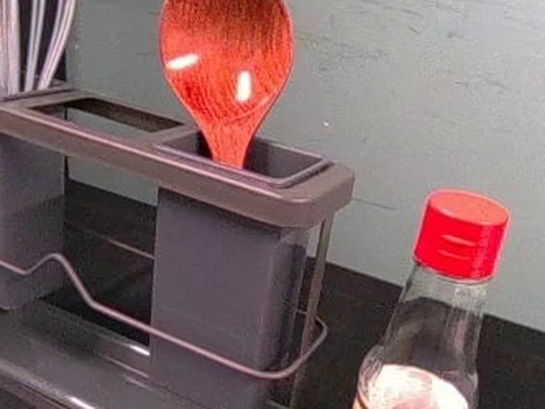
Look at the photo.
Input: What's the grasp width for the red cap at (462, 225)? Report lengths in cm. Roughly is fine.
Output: 3 cm
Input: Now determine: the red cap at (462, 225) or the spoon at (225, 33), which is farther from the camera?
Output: The spoon
